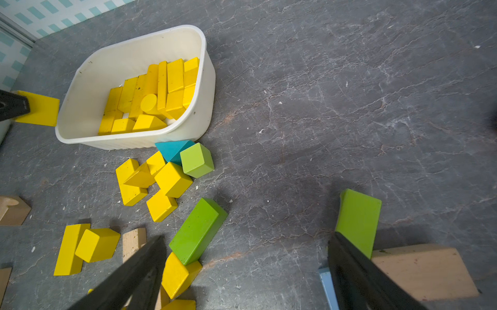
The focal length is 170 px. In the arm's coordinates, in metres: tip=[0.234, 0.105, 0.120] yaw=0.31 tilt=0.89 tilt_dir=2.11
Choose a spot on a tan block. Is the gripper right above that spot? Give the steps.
Tan block: pixel (424, 270)
Going straight down, the gripper lands at: (273, 238)
Error right in the image: about 0.117 m
Error up in the image: about -0.018 m
Image right, in the arm's axes = (cos(yaw), sin(yaw)) = (cos(0.31), sin(0.31)) = (0.952, 0.305)
Image up, in the arm's axes = (-sin(yaw), cos(yaw)) = (-0.305, 0.952)
Move = error right * image right + error up * image up = 0.117 * (0.952, 0.305) + (-0.018) * (-0.305, 0.952) = (0.117, 0.019) m
Goal = tip + move = (0.234, 0.105) + (0.117, 0.019) = (0.351, 0.124) m
Distance to move = sqrt(0.117^2 + 0.019^2) = 0.119 m
Lined up (within 0.02 m)? 0.119 >= 0.02, so no
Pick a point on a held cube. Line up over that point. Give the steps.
Held cube: pixel (40, 107)
Going straight down, the gripper lands at: (273, 238)
Error right in the image: about -0.269 m
Error up in the image: about 0.139 m
Image right, in the arm's axes = (cos(yaw), sin(yaw)) = (cos(0.31), sin(0.31)) = (0.952, 0.305)
Image up, in the arm's axes = (-sin(yaw), cos(yaw)) = (-0.305, 0.952)
Move = error right * image right + error up * image up = -0.269 * (0.952, 0.305) + 0.139 * (-0.305, 0.952) = (-0.298, 0.050) m
Goal = tip + move = (0.234, 0.105) + (-0.298, 0.050) = (-0.064, 0.155) m
Distance to move = sqrt((-0.298)^2 + 0.050^2) = 0.302 m
Lined up before moving (within 0.02 m)? 0.302 >= 0.02, so no
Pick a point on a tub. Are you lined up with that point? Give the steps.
Tub: pixel (134, 43)
Going straight down, the gripper lands at: (273, 238)
Error right in the image: about -0.201 m
Error up in the image: about 0.268 m
Image right, in the arm's axes = (cos(yaw), sin(yaw)) = (cos(0.31), sin(0.31)) = (0.952, 0.305)
Image up, in the arm's axes = (-sin(yaw), cos(yaw)) = (-0.305, 0.952)
Move = error right * image right + error up * image up = -0.201 * (0.952, 0.305) + 0.268 * (-0.305, 0.952) = (-0.273, 0.194) m
Goal = tip + move = (0.234, 0.105) + (-0.273, 0.194) = (-0.039, 0.299) m
Distance to move = sqrt((-0.273)^2 + 0.194^2) = 0.335 m
Lined up (within 0.02 m)? 0.335 >= 0.02, so no
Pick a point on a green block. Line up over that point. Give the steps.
Green block: pixel (359, 219)
Going straight down, the gripper lands at: (273, 238)
Error right in the image: about 0.081 m
Error up in the image: about 0.016 m
Image right, in the arm's axes = (cos(yaw), sin(yaw)) = (cos(0.31), sin(0.31)) = (0.952, 0.305)
Image up, in the arm's axes = (-sin(yaw), cos(yaw)) = (-0.305, 0.952)
Move = error right * image right + error up * image up = 0.081 * (0.952, 0.305) + 0.016 * (-0.305, 0.952) = (0.072, 0.040) m
Goal = tip + move = (0.234, 0.105) + (0.072, 0.040) = (0.306, 0.145) m
Distance to move = sqrt(0.072^2 + 0.040^2) = 0.082 m
Lined up before moving (within 0.02 m)? 0.082 >= 0.02, so no
